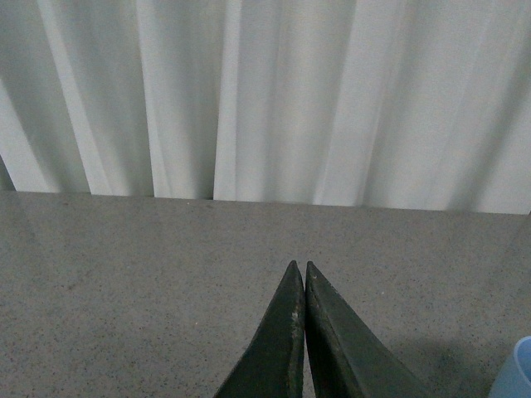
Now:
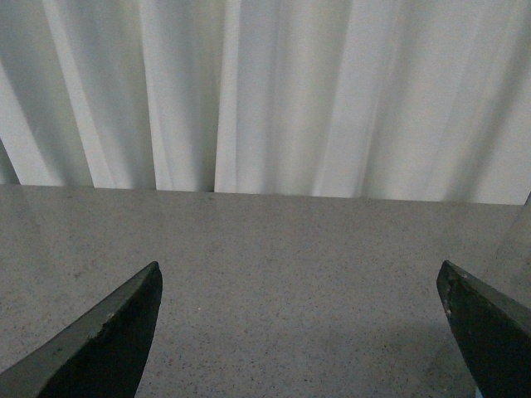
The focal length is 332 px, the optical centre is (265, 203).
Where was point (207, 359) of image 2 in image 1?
[203, 378]
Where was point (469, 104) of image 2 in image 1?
[473, 112]
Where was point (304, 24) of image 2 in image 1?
[306, 30]
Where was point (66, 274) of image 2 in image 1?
[60, 285]
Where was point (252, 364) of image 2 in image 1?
hidden
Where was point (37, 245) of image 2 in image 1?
[31, 255]
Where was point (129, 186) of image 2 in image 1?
[126, 193]
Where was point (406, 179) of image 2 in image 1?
[409, 188]
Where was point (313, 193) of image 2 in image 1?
[314, 201]
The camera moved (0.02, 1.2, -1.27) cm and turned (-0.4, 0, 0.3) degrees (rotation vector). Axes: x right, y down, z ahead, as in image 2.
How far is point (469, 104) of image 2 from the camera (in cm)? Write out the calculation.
In image 1: (473, 112)
Lens distortion: small
Without the rotation = (473, 112) rotated by (0.4, 0, -0.3) degrees = (473, 108)
Shift in x = 473 - 469 = 4 px, too small to triangulate
Depth ≈ 57.9 cm
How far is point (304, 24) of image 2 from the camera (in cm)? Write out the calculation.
In image 1: (306, 30)
Lens distortion: small
Without the rotation = (306, 30) rotated by (0.4, 0, -0.3) degrees = (305, 27)
Shift in y = 27 - 24 = 3 px, too small to triangulate
Depth ≈ 54.2 cm
